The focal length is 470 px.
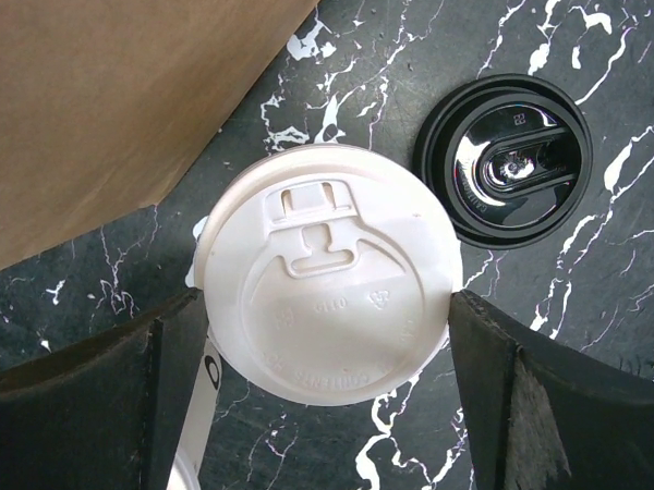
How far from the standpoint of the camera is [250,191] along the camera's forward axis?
135 millimetres

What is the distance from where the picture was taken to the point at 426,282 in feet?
0.455

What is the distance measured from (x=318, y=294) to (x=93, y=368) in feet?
0.224

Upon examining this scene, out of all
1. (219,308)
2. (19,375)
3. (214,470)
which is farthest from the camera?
(214,470)

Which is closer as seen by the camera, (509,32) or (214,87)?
(214,87)

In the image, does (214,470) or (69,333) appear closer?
(69,333)

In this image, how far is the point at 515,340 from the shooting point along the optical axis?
0.318ft

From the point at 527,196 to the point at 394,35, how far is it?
0.106 metres

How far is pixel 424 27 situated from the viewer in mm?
238

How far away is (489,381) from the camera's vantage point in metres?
0.109

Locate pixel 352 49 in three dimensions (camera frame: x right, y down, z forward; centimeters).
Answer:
(1.3, -10.0, 24.1)

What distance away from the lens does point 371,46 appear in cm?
24.1

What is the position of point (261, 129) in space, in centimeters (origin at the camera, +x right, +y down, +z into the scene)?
(-3.5, -6.2, 25.2)

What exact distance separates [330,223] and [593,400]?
0.277ft

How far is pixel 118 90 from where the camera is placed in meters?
0.111

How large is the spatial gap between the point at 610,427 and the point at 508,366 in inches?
1.47

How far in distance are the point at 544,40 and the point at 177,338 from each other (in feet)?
0.752

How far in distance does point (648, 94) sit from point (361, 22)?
0.158m

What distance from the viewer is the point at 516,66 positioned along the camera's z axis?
24.1cm

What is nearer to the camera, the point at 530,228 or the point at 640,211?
the point at 530,228

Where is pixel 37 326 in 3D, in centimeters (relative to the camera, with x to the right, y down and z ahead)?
(-16.9, 4.8, 28.4)

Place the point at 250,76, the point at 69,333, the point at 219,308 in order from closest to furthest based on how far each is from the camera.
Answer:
the point at 219,308, the point at 250,76, the point at 69,333

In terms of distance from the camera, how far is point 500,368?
101 mm
